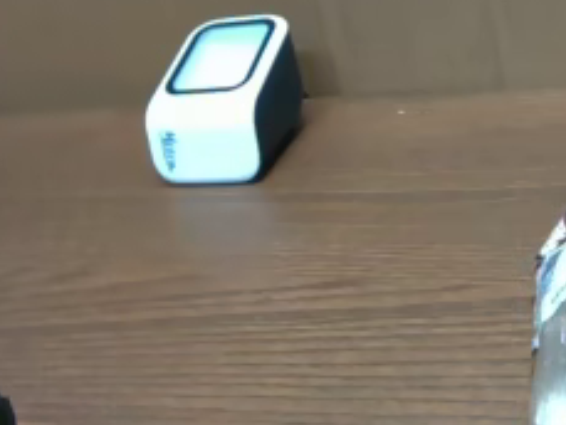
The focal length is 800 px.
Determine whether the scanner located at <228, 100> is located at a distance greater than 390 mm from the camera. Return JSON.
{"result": true}
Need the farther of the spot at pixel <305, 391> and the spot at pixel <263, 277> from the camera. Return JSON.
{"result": "spot at pixel <263, 277>"}
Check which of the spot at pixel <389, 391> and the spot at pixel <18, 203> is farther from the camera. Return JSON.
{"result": "spot at pixel <18, 203>"}
